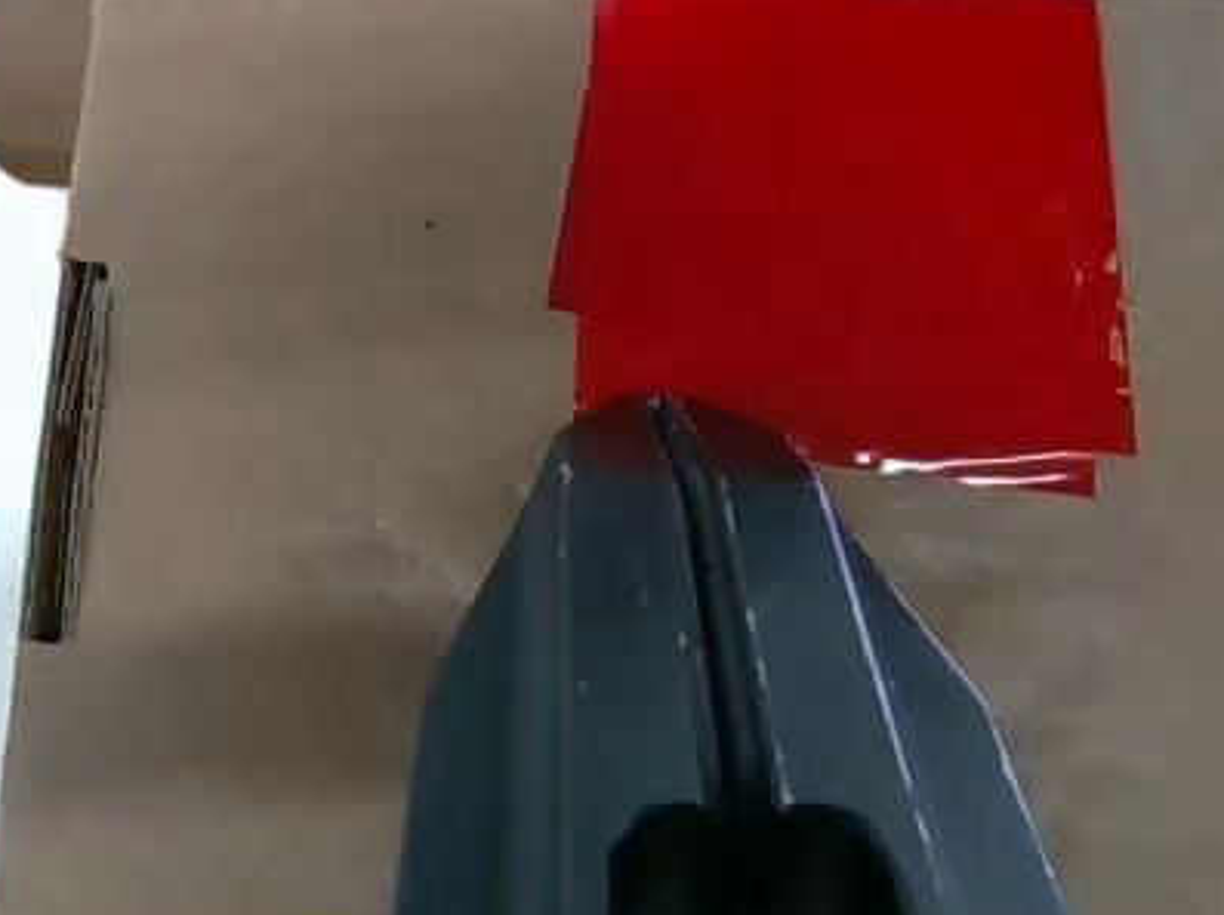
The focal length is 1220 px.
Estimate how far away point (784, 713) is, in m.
0.061
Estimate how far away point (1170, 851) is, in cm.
9.0
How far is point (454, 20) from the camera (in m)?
0.111
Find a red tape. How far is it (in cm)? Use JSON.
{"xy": [837, 223], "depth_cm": 10.4}
